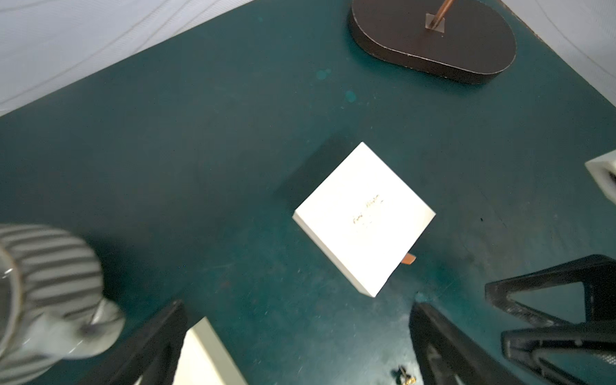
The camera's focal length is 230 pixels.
**Point (458, 360) — depth? Roughly is fine.**
7 cm

**Tell me how far into the scene the white box @ (362, 217) sits, measured from the camera. Roughly is fine.**
20 cm

**Give me the range from the camera to the earring @ (405, 379). Roughly is fine.**
21 cm

**checking depth order, the striped cup @ (32, 289) or point (250, 90) nearer the camera?**
the striped cup @ (32, 289)

**Give an estimate of the distance between the striped cup @ (32, 289) and point (34, 114). Roughly is fine.**
18 cm

**Say the depth of point (81, 135). Roughly is fine.**
22 cm

**Tell me how far it is between the earring @ (405, 379) and point (75, 72). Roughly is fine.**
43 cm

**the depth at point (165, 102)? Roughly is fine.**
24 cm

